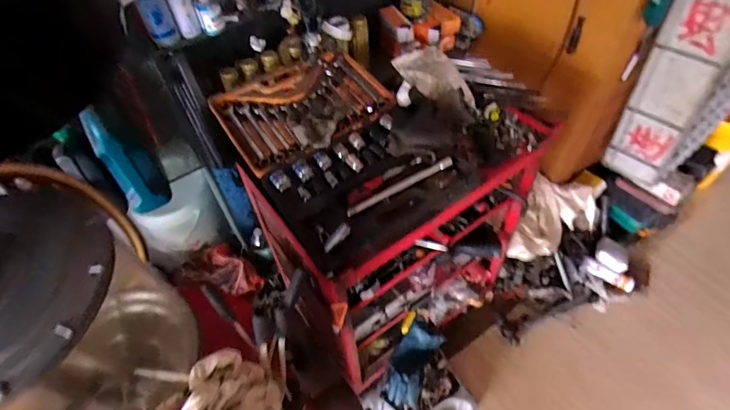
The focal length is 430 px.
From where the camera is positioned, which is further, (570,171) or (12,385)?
(570,171)

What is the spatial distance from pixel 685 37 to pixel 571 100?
30.9cm

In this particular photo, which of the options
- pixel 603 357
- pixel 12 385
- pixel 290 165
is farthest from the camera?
pixel 603 357

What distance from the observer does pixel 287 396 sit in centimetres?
67.6

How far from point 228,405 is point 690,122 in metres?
1.447

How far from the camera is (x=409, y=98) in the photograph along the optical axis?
3.383 feet

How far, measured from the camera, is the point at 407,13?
4.819 ft

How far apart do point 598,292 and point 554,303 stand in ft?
0.594

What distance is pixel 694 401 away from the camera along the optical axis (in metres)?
1.429

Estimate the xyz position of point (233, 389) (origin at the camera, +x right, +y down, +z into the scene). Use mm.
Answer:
(-174, 245, 564)

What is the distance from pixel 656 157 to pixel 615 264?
410 millimetres

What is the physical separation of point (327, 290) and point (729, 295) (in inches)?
66.10

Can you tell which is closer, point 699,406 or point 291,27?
point 291,27

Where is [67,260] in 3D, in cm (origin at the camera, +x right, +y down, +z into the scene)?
(-29.1, 5.4, 41.2)

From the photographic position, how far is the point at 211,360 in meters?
0.578

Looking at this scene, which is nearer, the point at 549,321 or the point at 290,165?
the point at 290,165

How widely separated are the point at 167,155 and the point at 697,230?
2120mm

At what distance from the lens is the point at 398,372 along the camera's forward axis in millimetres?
1311

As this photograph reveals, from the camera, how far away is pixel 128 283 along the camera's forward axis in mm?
659

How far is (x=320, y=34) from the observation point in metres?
1.191

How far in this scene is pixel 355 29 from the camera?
4.255 feet

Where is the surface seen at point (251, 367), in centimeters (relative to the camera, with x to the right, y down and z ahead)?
(-16.9, 24.2, 63.0)

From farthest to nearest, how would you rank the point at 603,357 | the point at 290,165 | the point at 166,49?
the point at 603,357
the point at 166,49
the point at 290,165
